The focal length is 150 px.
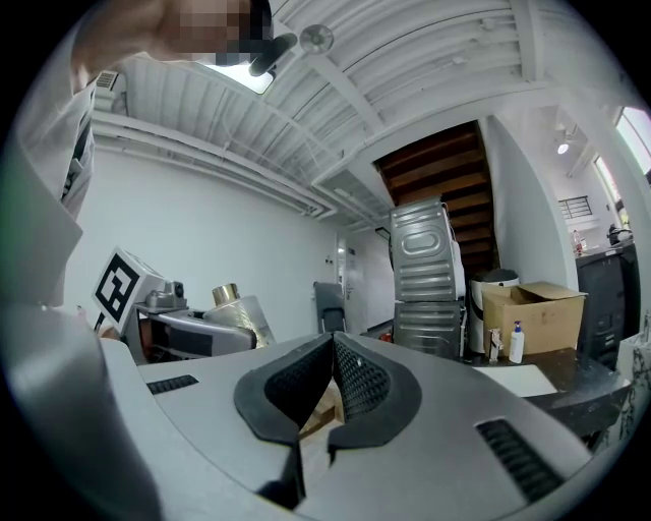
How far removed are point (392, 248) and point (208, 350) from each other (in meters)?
1.337

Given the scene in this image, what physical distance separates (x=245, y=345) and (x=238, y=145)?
221.7 centimetres

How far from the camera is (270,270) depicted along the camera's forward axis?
1.899 metres

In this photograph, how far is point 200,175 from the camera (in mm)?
1373

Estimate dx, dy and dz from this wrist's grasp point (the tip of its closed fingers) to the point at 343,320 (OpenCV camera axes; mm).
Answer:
(214, 949, 2324)

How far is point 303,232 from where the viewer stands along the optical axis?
7.916 feet

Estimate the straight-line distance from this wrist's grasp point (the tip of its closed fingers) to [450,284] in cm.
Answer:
117.8

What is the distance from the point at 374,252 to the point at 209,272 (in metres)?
3.517

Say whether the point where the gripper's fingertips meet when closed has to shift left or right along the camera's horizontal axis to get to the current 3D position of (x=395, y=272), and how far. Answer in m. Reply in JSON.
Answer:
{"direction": "right", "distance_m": 0.541}

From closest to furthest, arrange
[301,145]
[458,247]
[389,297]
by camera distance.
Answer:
[458,247] < [301,145] < [389,297]

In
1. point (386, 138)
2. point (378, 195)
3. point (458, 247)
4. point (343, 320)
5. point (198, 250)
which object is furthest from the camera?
point (343, 320)

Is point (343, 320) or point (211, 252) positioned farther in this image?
point (343, 320)

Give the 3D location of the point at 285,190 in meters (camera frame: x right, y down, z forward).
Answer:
(-0.607, -0.917, 1.904)

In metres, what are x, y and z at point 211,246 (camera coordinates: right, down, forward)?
(-1.298, -0.137, 1.416)

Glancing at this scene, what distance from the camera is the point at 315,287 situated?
2.190 meters

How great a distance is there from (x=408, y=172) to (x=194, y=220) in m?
2.530

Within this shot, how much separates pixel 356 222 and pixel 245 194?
82.93 inches

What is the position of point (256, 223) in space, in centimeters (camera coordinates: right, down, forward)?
(-96.4, -47.1, 186.1)

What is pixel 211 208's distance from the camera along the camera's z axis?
145.1cm

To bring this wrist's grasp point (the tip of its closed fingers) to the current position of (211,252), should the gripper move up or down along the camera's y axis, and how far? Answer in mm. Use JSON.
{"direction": "up", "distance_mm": 124}

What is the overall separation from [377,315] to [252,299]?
386.7cm

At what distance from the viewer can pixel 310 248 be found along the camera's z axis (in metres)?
2.471

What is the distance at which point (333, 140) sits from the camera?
4.908 ft

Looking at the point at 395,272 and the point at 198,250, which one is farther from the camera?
the point at 198,250

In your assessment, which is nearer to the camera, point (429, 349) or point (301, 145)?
point (429, 349)

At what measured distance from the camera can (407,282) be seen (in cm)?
113.4

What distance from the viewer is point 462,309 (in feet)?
2.814
